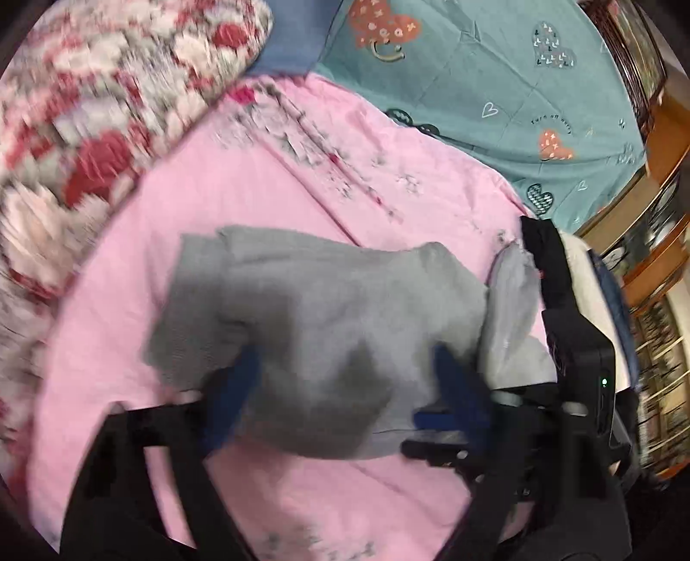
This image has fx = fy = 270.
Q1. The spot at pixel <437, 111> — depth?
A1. About 51.8 cm

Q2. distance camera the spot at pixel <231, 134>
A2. About 28.9 cm

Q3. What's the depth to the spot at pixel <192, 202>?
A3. About 22.6 cm

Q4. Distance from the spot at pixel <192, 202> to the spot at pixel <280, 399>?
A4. About 20.2 cm

